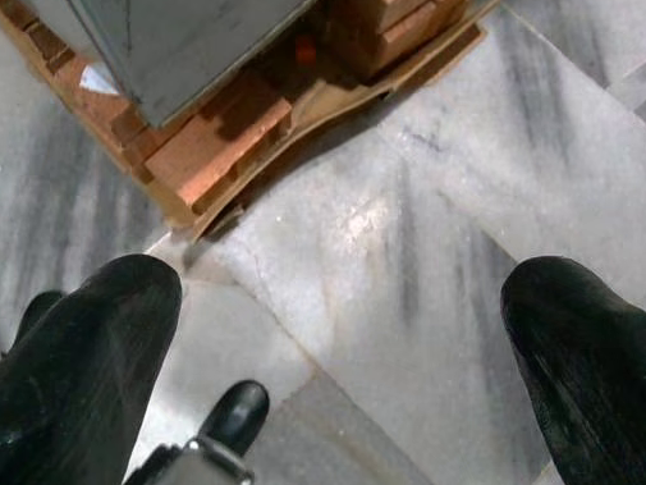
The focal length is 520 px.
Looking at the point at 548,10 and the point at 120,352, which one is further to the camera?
the point at 548,10

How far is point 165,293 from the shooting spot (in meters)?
0.10

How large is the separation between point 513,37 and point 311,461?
2.275 ft

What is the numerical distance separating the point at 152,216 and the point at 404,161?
36.6 centimetres

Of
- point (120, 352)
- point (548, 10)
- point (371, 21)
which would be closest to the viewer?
point (120, 352)

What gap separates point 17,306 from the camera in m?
0.67

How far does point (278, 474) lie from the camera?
0.65 meters

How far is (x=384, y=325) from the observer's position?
2.305 feet

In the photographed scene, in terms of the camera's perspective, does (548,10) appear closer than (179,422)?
No

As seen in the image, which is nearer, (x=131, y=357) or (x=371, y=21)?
(x=131, y=357)

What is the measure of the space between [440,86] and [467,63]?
60 mm

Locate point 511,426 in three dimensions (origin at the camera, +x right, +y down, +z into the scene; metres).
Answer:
(0.245, 0.242, 0.687)

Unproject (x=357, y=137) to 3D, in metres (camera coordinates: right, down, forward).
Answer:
(0.049, -0.152, 0.761)

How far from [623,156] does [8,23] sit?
0.87m

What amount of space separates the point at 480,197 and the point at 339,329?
0.917 ft

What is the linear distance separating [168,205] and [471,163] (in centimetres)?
43.7

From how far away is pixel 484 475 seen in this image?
0.67 meters

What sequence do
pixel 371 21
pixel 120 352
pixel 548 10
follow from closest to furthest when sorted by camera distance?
1. pixel 120 352
2. pixel 371 21
3. pixel 548 10

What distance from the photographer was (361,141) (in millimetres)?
760

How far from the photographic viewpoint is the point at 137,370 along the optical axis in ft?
0.28

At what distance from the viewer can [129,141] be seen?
23.71 inches

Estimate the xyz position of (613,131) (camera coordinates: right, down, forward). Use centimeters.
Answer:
(43.5, -16.7, 80.5)

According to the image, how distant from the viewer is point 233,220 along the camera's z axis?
2.347ft
